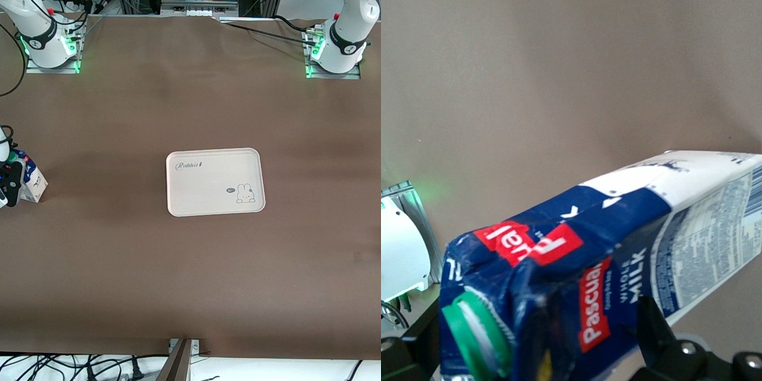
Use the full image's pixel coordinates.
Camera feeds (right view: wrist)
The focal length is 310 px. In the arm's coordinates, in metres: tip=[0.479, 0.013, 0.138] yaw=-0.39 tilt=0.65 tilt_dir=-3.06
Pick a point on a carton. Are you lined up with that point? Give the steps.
Carton: at (632, 238)
Where the gripper would land if lowered vertically: (645, 208)
Error right in the image ≈ 0.041 m, after correcting for the viewing angle (in raw pixels, the point is left of the landing spot)
Error up in the image ≈ 0.051 m, after correcting for the viewing angle (in raw pixels, the point is below the landing spot)
Image right, in the arm's axes = (cos(yaw), sin(yaw)) = (cos(-0.39), sin(-0.39)) = (0.925, -0.380)
Image up, in the arm's axes = (-sin(yaw), cos(yaw)) = (0.380, 0.925)
Move = error right * image right + error up * image up = 0.041 * (0.925, -0.380) + 0.051 * (0.380, 0.925) = (0.057, 0.032) m
Target = tip + move = (0.479, 0.013) + (0.057, 0.032) = (0.536, 0.045) m
Length of the move = sqrt(0.057^2 + 0.032^2) = 0.065 m
Lined up (within 0.02 m)? 0.065 >= 0.02, so no
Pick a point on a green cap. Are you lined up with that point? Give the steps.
Green cap: at (473, 330)
Where the gripper would land if lowered vertically: (645, 208)
Error right in the image ≈ 0.011 m, after correcting for the viewing angle (in raw pixels, the point is left of the landing spot)
Error up in the image ≈ 0.038 m, after correcting for the viewing angle (in raw pixels, the point is below the landing spot)
Image right, in the arm's axes = (cos(yaw), sin(yaw)) = (cos(-0.39), sin(-0.39)) = (0.925, -0.380)
Image up, in the arm's axes = (-sin(yaw), cos(yaw)) = (0.380, 0.925)
Move = error right * image right + error up * image up = 0.011 * (0.925, -0.380) + 0.038 * (0.380, 0.925) = (0.025, 0.031) m
Target = tip + move = (0.479, 0.013) + (0.025, 0.031) = (0.504, 0.044) m
Length of the move = sqrt(0.025^2 + 0.031^2) = 0.040 m
Lined up (within 0.02 m)? 0.040 >= 0.02, so no
